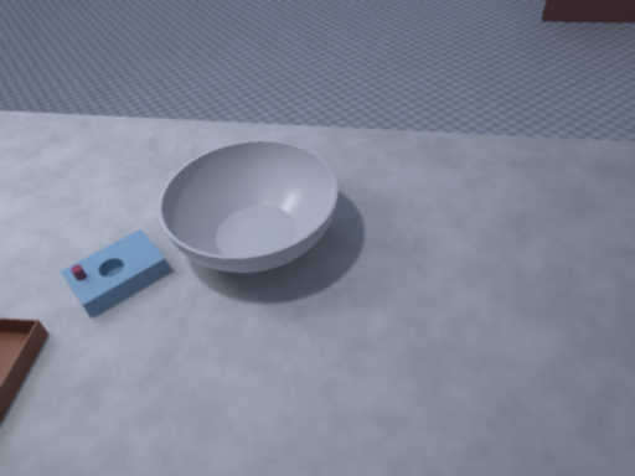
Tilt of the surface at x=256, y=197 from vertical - 57 degrees
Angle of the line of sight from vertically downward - 45 degrees
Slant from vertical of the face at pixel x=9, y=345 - 90 degrees
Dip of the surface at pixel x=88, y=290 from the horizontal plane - 0 degrees
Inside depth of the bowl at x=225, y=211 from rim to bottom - 3 in
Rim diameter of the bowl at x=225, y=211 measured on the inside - 10 in
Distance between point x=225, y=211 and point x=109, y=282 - 8 in
